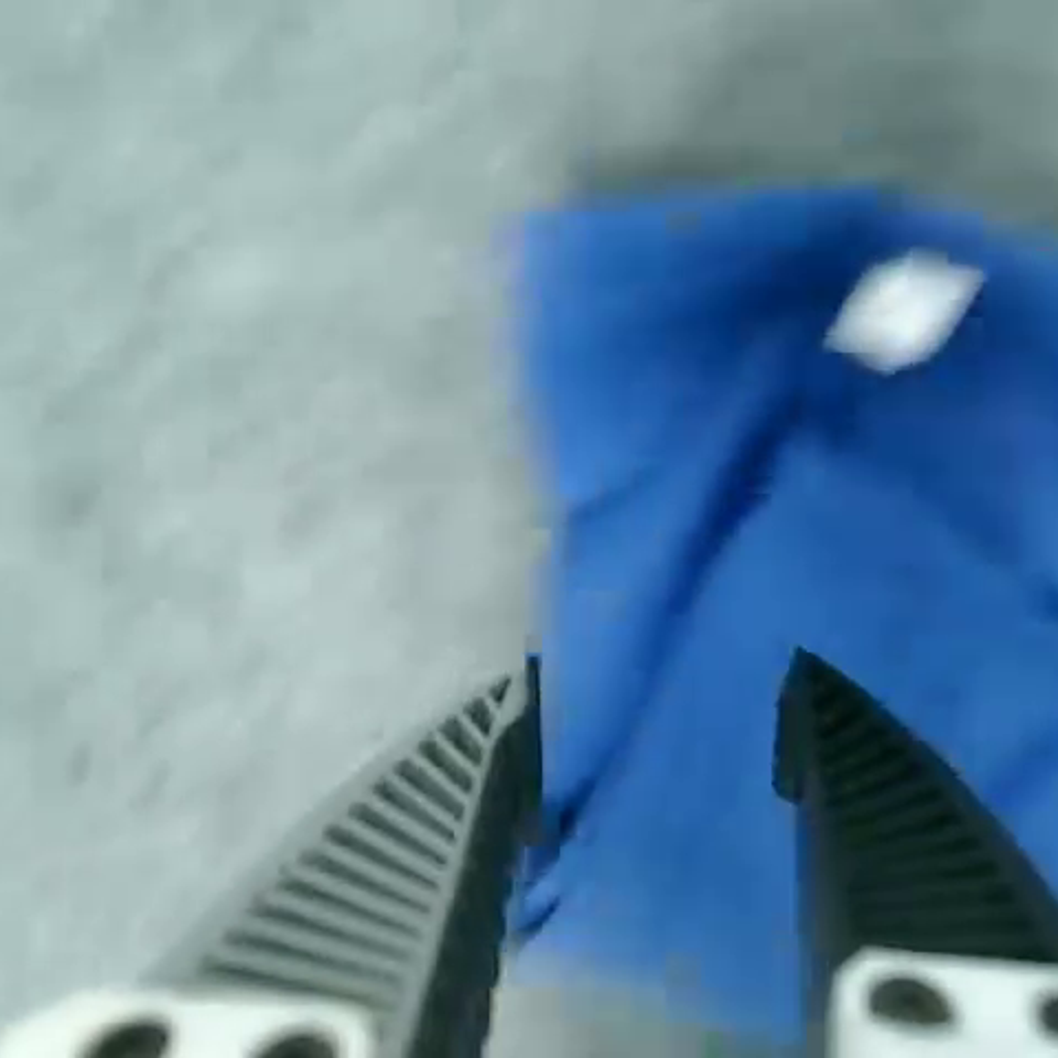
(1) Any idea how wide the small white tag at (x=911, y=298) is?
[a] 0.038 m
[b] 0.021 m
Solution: [b] 0.021 m
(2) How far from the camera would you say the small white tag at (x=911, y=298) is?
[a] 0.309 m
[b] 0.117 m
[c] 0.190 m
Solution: [c] 0.190 m
